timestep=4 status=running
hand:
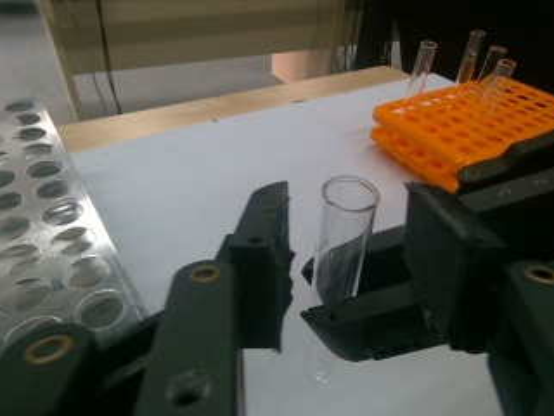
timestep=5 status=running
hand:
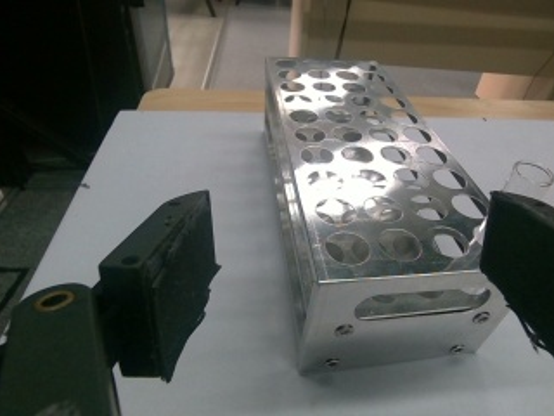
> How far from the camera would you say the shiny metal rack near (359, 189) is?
The depth is 7.4 inches.
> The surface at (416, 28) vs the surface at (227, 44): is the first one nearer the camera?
yes
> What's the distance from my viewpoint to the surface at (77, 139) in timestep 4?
Close to 17.2 inches.
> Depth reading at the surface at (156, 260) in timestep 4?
Approximately 10.8 inches.
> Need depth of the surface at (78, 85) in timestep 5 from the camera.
It's roughly 47.9 inches from the lens.
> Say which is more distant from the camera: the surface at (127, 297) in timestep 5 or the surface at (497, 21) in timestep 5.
The more distant is the surface at (497, 21) in timestep 5.
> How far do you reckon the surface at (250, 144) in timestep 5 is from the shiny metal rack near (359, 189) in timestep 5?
It's about 7.4 inches.
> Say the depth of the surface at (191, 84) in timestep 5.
The surface at (191, 84) in timestep 5 sits about 81.7 inches away.
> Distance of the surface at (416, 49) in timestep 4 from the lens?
Roughly 54.0 inches from the viewpoint.
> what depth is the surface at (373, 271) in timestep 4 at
I'd estimate 5.2 inches.
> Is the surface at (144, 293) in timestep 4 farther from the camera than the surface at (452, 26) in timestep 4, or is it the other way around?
The surface at (452, 26) in timestep 4, it's more distant.
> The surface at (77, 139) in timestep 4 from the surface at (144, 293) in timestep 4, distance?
About 10.3 inches apart.
